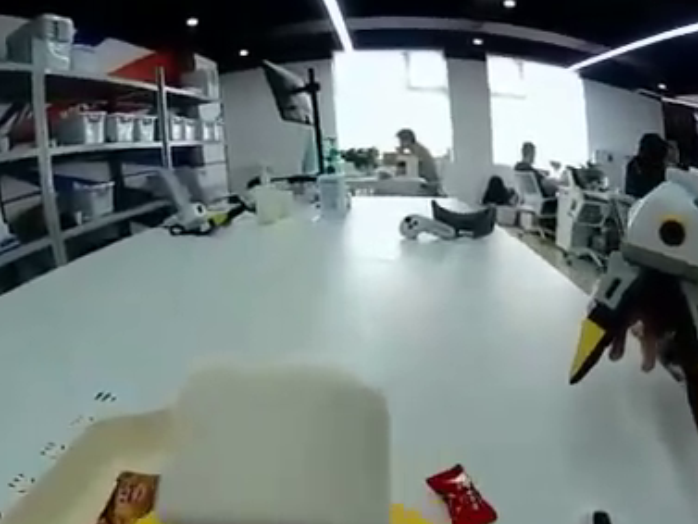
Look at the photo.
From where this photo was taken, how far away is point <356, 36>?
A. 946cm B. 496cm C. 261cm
B
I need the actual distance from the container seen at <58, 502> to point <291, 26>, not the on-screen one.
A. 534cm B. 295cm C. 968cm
A
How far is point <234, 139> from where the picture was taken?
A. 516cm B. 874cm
A
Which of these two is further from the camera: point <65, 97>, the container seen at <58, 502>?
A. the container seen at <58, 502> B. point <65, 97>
B
